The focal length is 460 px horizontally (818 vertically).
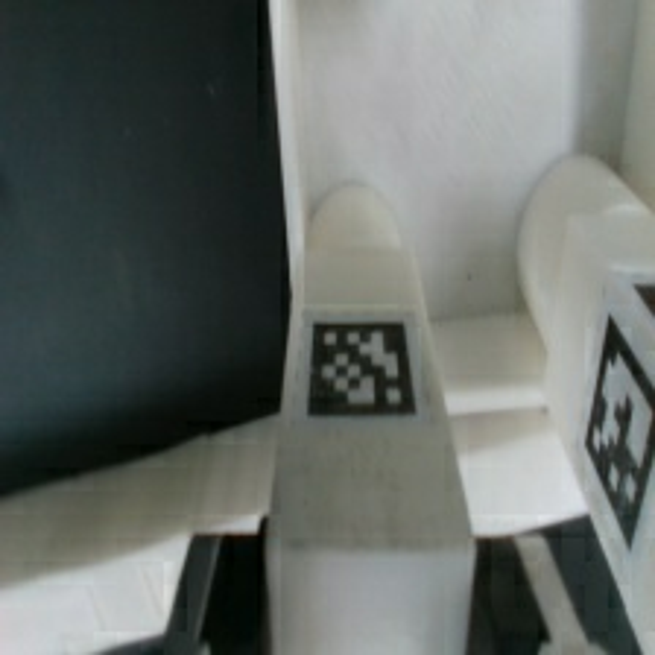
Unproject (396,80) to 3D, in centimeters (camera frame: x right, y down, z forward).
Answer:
(1.9, -4.0, 13.6)

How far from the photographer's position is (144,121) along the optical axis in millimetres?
141

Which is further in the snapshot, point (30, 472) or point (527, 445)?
point (30, 472)

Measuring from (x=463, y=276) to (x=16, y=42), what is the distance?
14.2cm

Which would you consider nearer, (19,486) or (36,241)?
(36,241)

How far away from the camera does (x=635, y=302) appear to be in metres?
0.097

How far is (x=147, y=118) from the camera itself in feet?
0.461

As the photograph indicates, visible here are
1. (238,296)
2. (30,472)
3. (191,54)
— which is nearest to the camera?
(191,54)

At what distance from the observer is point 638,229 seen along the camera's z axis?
11.6cm

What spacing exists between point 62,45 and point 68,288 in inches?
1.77

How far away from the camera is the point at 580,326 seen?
11.4cm

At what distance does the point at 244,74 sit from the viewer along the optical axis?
13.7cm

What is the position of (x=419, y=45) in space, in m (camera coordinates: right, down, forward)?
(0.025, -0.045, 0.133)

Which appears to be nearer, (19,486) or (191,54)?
(191,54)

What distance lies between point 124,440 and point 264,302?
0.063 metres

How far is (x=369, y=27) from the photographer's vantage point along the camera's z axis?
132mm

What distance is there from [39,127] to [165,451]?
7.3cm

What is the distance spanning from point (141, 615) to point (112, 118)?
93 millimetres

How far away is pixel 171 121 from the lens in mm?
141

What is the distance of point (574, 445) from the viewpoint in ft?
0.390

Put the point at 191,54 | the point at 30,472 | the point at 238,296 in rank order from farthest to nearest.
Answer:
the point at 30,472 > the point at 238,296 > the point at 191,54

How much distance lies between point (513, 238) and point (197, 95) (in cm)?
10.1

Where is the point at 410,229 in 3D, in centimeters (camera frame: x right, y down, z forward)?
(2.5, -1.7, 14.8)
